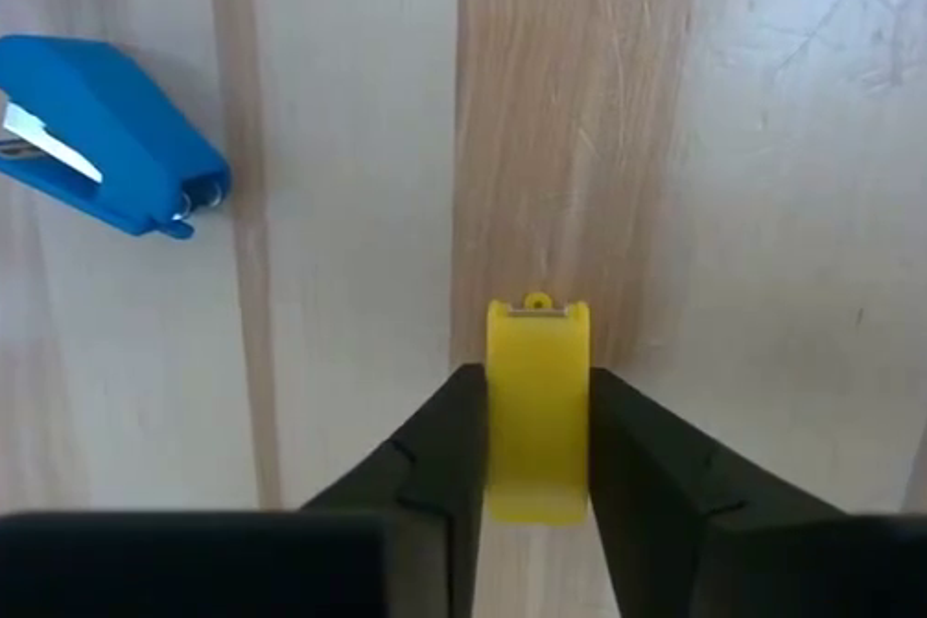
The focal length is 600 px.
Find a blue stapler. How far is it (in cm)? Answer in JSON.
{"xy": [105, 150], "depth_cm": 9.8}
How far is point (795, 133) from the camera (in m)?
0.094
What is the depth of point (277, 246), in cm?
11.3
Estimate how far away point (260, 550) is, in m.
0.035
